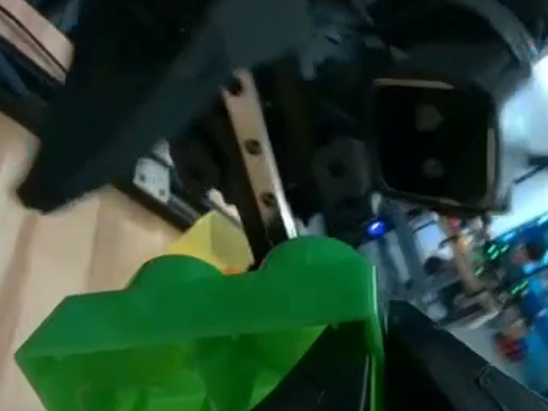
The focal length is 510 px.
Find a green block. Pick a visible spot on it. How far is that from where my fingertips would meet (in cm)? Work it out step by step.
Where the fingertips would meet: pixel (387, 331), depth: about 10.9 cm
Green block: pixel (208, 349), depth: about 9.4 cm
Ahead = object depth - fingertip depth = 9.4 - 10.9 = -1.5 cm
Right of the fingertips: about -3.4 cm
Down from the fingertips: about 0.1 cm
Total distance = sqrt(ahead^2 + right^2 + down^2) = sqrt((-1.5)^2 + (-3.4)^2 + 0.1^2) = 3.7 cm
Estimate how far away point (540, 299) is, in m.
4.386
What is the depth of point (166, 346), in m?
0.093
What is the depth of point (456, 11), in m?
0.194
